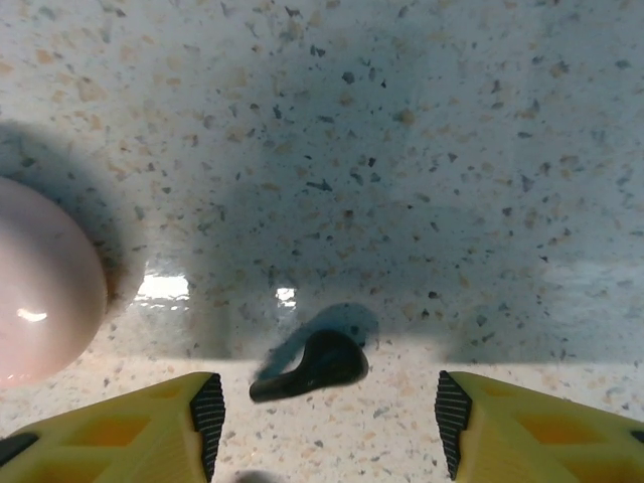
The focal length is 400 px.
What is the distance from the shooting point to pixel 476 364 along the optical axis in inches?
4.01

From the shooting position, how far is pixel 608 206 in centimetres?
8.6

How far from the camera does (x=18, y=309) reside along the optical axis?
78 mm

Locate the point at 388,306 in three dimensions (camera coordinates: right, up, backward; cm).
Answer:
(1.6, -1.5, -9.7)

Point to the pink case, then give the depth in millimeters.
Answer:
(40, 282), 77 millimeters

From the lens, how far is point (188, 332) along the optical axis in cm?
10.1

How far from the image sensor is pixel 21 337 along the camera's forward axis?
0.264 feet

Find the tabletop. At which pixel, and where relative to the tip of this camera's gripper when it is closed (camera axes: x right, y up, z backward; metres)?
[424,150], offset (0.020, 0.055, 0.010)

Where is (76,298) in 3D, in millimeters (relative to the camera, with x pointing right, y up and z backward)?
(-52, -11, -82)

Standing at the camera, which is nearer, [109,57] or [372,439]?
[109,57]

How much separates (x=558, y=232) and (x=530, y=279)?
1.2 cm

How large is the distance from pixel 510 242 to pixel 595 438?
42 millimetres

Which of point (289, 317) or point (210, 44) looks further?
point (289, 317)

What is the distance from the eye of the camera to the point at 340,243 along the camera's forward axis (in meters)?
0.091

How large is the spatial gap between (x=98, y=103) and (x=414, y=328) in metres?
0.088

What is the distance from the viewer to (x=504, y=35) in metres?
0.074

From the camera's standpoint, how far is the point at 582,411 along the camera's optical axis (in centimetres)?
6.9

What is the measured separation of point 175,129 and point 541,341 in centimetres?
10.1

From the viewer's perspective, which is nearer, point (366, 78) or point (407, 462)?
point (366, 78)

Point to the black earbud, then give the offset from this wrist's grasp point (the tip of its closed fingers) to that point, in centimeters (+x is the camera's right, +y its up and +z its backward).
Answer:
(314, 364), offset (-0.4, 0.6, -0.3)
